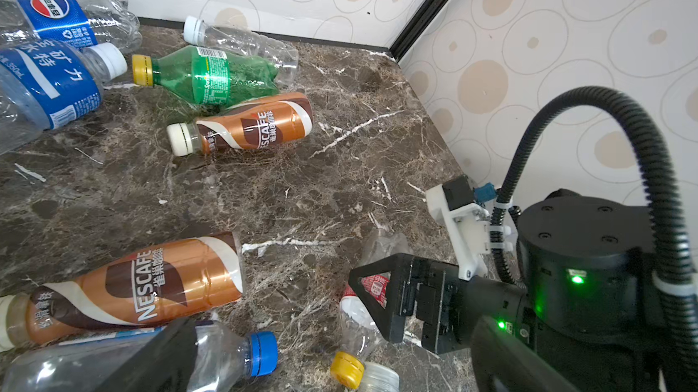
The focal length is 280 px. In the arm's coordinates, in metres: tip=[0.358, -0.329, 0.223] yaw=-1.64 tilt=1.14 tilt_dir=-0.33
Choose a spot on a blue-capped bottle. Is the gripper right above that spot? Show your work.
Blue-capped bottle: at (214, 362)
Where the gripper would land: (228, 363)
Offset right in the image: about -0.010 m
Offset up in the image: about 0.000 m
Image right, in the arm's axes = (cos(yaw), sin(yaw)) = (cos(-1.64), sin(-1.64)) = (-0.069, -0.998)
Image up, in the arm's axes = (-sin(yaw), cos(yaw)) = (0.998, -0.069)
Move = offset right * image right + offset up * image up = -0.010 * (-0.069, -0.998) + 0.000 * (0.998, -0.069) = (0.001, 0.010) m
Goal = tip + move = (0.358, -0.329) + (0.001, 0.010) = (0.359, -0.319) m
Length of the move = sqrt(0.001^2 + 0.010^2) = 0.010 m
Lined up (within 0.02 m)? 0.010 < 0.02, so yes
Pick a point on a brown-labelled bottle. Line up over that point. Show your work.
Brown-labelled bottle: at (131, 284)
Where the gripper would land: (228, 363)
Offset right in the image: about -0.076 m
Offset up in the image: about 0.044 m
Image right, in the arm's axes = (cos(yaw), sin(yaw)) = (cos(-1.64), sin(-1.64)) = (-0.069, -0.998)
Image up, in the arm's axes = (-sin(yaw), cos(yaw)) = (0.998, -0.069)
Move = offset right * image right + offset up * image up = -0.076 * (-0.069, -0.998) + 0.044 * (0.998, -0.069) = (0.049, 0.073) m
Goal = tip + move = (0.358, -0.329) + (0.049, 0.073) = (0.407, -0.256) m
Length of the move = sqrt(0.049^2 + 0.073^2) = 0.088 m
Lined up to begin with (within 0.02 m)? 0.088 >= 0.02, so no
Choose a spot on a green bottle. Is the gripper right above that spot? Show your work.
Green bottle: at (214, 76)
Where the gripper would land: (228, 363)
Offset right in the image: about -0.069 m
Offset up in the image: about 0.261 m
Image right, in the arm's axes = (cos(yaw), sin(yaw)) = (cos(-1.64), sin(-1.64)) = (-0.069, -0.998)
Image up, in the arm's axes = (-sin(yaw), cos(yaw)) = (0.998, -0.069)
Move = offset right * image right + offset up * image up = -0.069 * (-0.069, -0.998) + 0.261 * (0.998, -0.069) = (0.265, 0.051) m
Goal = tip + move = (0.358, -0.329) + (0.265, 0.051) = (0.623, -0.278) m
Length of the move = sqrt(0.265^2 + 0.051^2) = 0.270 m
Lined up (within 0.02 m)? 0.270 >= 0.02, so no
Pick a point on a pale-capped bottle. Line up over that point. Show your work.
Pale-capped bottle: at (375, 380)
Where the gripper would land: (228, 363)
Offset right in the image: about 0.144 m
Offset up in the image: about -0.011 m
Image right, in the arm's axes = (cos(yaw), sin(yaw)) = (cos(-1.64), sin(-1.64)) = (-0.069, -0.998)
Image up, in the arm's axes = (-sin(yaw), cos(yaw)) = (0.998, -0.069)
Move = offset right * image right + offset up * image up = 0.144 * (-0.069, -0.998) + (-0.011) * (0.998, -0.069) = (-0.021, -0.143) m
Goal = tip + move = (0.358, -0.329) + (-0.021, -0.143) = (0.337, -0.472) m
Length of the move = sqrt((-0.021)^2 + (-0.143)^2) = 0.145 m
Lined up to begin with (within 0.02 m)? 0.145 >= 0.02, so no
